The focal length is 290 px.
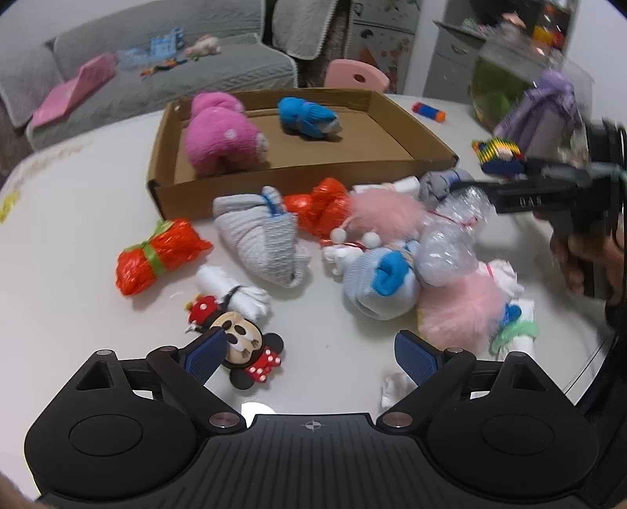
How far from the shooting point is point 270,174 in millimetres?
239

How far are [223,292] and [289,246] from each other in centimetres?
5.3

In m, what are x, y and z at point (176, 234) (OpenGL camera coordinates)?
(-0.103, 0.025, -0.207)

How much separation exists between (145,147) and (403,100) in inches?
20.37

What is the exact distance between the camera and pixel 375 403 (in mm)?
174

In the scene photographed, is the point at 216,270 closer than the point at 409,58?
Yes

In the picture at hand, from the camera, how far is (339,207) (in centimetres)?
22.5

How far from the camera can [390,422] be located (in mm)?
60

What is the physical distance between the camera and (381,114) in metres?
0.410

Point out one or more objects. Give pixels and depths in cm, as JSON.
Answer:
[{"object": "red foil packet", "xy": [157, 255], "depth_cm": 19.7}, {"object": "mouse doll", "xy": [243, 345], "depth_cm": 16.1}, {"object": "white sock roll", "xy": [250, 305], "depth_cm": 18.4}]

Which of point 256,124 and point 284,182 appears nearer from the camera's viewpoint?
point 284,182

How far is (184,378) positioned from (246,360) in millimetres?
86

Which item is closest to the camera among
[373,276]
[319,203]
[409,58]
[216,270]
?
[373,276]

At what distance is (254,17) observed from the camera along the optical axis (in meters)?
1.093

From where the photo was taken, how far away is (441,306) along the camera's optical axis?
0.577ft

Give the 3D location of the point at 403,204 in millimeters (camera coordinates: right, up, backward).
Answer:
(70, 49, -218)

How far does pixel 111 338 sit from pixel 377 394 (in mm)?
198

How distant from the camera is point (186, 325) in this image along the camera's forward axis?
0.642ft
